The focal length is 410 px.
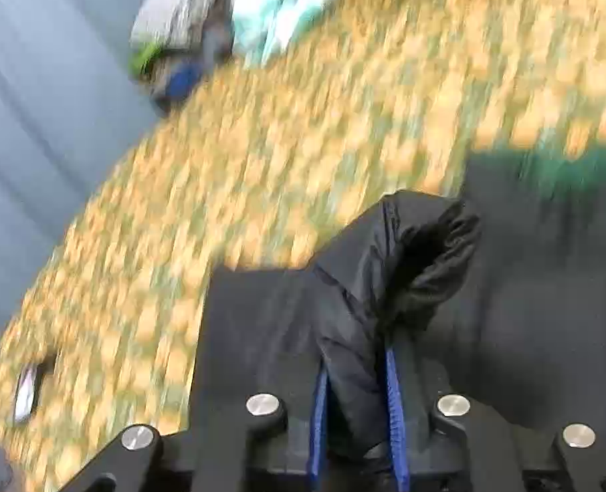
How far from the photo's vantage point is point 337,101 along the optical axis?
0.701 metres

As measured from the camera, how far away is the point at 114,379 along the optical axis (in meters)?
0.488

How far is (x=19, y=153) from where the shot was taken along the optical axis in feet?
4.624

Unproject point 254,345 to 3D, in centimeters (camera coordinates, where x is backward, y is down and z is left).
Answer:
(-37.0, 9.1, 4.5)

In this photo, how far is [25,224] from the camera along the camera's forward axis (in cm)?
146.7

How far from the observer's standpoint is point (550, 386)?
0.217m

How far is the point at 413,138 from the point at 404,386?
0.470m

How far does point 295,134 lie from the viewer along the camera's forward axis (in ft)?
2.271

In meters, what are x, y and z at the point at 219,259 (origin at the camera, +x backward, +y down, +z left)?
(-0.547, 0.018, 0.111)

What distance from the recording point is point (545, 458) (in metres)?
0.061

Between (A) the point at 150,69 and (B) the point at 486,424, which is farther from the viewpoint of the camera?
(A) the point at 150,69

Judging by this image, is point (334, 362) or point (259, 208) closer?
point (334, 362)

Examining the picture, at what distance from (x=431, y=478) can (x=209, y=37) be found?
7.123 ft

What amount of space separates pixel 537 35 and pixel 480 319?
1.741 ft

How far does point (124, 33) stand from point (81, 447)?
191.9 cm

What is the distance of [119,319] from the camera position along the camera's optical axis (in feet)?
1.909

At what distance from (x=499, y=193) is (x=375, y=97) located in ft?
1.268

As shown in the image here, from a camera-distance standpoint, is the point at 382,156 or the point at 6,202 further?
the point at 6,202

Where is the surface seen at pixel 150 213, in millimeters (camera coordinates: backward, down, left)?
(-783, -60, 303)

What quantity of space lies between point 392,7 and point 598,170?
0.873 meters

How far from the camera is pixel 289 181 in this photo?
0.587 metres

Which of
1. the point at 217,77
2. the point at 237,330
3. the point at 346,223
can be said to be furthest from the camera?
the point at 217,77

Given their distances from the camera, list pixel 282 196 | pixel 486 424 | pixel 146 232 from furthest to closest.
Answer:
pixel 146 232, pixel 282 196, pixel 486 424
